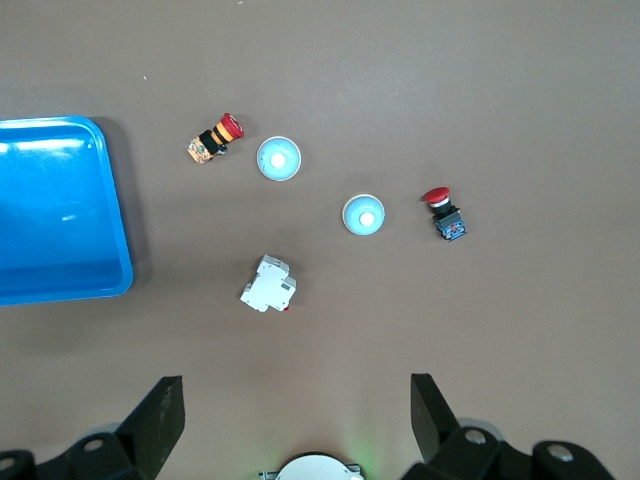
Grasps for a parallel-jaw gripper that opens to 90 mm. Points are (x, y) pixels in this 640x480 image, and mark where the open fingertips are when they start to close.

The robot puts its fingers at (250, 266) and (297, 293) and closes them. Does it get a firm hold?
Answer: Yes

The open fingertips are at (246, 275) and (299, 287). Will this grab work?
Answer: Yes

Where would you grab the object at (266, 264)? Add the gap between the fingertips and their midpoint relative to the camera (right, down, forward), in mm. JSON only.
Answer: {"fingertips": [[243, 277], [298, 289]], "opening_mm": 90, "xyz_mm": [-81, 67, 617]}

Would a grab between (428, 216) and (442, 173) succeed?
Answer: No

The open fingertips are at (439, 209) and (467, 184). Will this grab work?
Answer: No

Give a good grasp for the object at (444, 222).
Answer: [[426, 220], [461, 204]]

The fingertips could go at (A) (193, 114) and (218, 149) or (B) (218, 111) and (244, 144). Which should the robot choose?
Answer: B

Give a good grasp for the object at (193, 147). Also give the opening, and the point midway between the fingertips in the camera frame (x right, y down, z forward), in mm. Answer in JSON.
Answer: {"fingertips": [[204, 123], [230, 157]], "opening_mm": 59, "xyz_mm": [-151, -145, 556]}

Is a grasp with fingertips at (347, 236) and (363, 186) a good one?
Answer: Yes

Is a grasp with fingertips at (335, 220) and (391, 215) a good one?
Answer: Yes

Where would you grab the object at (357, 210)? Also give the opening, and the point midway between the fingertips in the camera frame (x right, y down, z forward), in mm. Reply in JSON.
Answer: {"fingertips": [[341, 229], [384, 197]], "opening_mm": 81, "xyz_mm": [62, -42, 592]}

